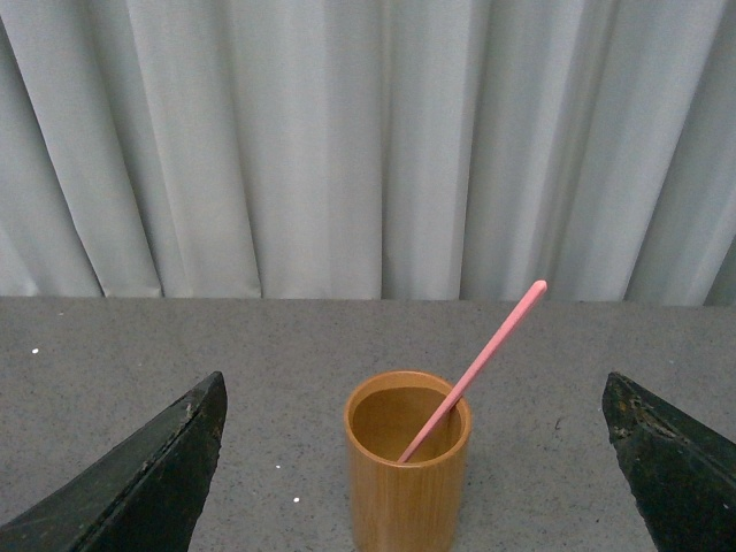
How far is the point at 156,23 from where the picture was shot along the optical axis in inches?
18.11

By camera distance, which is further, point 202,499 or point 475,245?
point 475,245

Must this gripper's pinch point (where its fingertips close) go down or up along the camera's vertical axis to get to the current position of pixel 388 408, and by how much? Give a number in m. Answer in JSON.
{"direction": "down", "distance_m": 0.071}

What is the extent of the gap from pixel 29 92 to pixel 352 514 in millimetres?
537

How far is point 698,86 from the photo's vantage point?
53.6cm

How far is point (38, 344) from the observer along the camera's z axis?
55.7 centimetres

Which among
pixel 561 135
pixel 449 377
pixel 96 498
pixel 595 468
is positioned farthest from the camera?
pixel 561 135

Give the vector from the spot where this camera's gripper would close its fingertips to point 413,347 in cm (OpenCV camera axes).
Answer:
(4.7, 5.8, 45.2)

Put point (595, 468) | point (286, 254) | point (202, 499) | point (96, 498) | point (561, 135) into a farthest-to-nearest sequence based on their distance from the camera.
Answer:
point (286, 254), point (561, 135), point (595, 468), point (202, 499), point (96, 498)

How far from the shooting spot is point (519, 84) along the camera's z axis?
53.6cm

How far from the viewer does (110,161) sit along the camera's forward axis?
1.786ft

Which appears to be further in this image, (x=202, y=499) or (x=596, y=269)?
(x=596, y=269)

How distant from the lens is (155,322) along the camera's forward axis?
59.2cm

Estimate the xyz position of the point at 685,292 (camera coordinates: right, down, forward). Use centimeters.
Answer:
(46.2, 1.6, 65.9)

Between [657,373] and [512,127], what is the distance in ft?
1.095

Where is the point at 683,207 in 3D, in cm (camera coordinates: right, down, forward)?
(42.9, -10.1, 61.7)

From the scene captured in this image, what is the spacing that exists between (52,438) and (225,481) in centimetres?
18.7

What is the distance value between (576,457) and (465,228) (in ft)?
1.058

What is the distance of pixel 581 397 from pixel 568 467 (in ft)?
0.323

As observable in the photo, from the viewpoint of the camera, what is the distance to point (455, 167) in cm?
54.8

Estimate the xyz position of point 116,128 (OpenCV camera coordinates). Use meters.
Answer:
(-0.304, -0.185, 0.549)

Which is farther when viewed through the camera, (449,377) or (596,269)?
(596,269)

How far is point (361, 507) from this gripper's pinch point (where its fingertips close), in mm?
241

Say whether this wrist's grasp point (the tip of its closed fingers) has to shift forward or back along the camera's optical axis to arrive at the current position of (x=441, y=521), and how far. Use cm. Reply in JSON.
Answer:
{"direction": "forward", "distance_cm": 20.3}

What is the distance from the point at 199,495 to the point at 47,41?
22.07 inches

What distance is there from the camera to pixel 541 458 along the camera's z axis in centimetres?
41.4

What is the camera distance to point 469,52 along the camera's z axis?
1.591 feet
